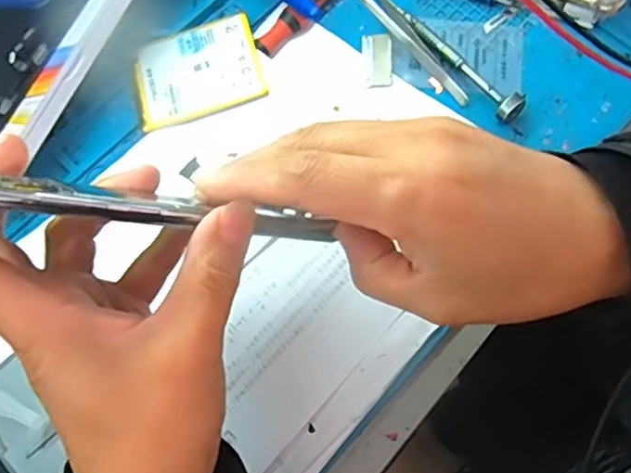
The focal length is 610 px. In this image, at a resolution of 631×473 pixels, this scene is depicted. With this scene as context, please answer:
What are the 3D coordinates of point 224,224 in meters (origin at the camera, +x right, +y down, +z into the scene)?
(-0.032, -0.005, 0.221)

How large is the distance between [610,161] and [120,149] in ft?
0.952

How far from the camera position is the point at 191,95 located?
38.9cm

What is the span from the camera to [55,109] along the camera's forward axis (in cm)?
35.9

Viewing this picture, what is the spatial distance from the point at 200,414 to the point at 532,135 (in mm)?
261

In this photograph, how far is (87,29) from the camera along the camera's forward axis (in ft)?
1.182

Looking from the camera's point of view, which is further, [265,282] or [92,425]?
[265,282]

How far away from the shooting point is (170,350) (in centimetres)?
21.5

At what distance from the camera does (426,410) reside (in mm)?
340

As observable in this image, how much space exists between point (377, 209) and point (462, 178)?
0.030 metres

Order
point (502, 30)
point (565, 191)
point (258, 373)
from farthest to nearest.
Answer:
point (502, 30)
point (258, 373)
point (565, 191)

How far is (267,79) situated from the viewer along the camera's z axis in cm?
38.5

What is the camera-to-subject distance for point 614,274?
0.214 m

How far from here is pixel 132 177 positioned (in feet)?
0.921

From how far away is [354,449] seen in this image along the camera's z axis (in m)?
0.332

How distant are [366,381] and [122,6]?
26.3 cm

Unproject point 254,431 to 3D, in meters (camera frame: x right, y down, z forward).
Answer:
(-0.031, 0.103, 0.338)

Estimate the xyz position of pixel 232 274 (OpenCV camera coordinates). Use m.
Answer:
(-0.029, 0.013, 0.222)

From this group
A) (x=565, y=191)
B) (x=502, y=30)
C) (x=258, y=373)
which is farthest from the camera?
(x=502, y=30)

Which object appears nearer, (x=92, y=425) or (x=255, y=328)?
(x=92, y=425)

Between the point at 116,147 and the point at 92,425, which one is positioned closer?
the point at 92,425

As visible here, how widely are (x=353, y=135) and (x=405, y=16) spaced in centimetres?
21.3

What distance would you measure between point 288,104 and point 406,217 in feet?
0.673
